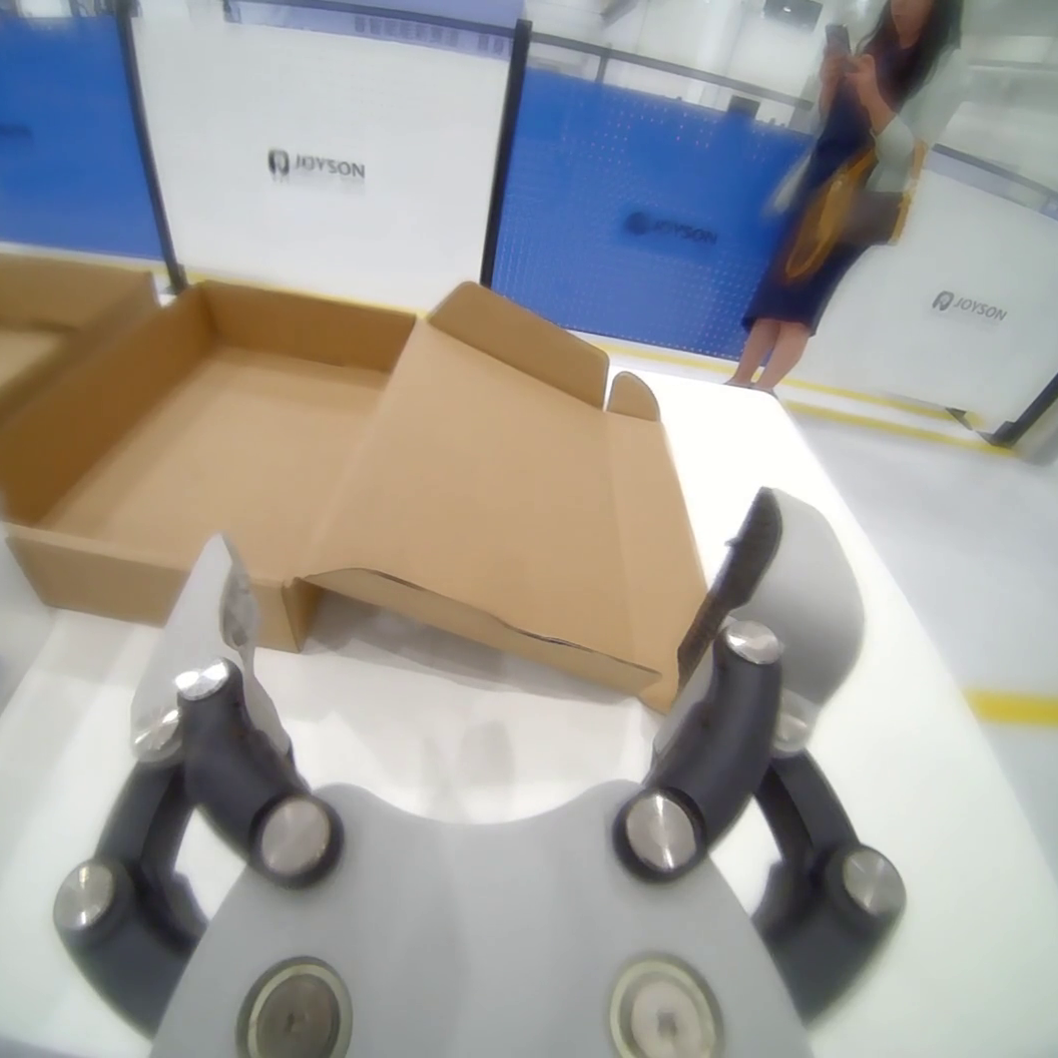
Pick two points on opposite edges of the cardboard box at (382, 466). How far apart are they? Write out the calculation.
Real span ~ 49.3 cm
Opposite edges: (21, 408), (686, 516)
Span in pixels = sqrt((686 - 21)**2 + (516 - 408)**2) = 674 px
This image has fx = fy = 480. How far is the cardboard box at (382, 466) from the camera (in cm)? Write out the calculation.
Distance from the camera = focal length * real span / span in pixels = 480 * 49.3 / 674 = 35.1 cm
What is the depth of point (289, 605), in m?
0.246
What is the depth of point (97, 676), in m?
0.255
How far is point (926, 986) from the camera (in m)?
0.202
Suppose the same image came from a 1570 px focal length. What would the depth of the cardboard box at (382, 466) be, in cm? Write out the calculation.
Distance from the camera = focal length * real span / span in pixels = 1570 * 49.3 / 674 = 114.8 cm
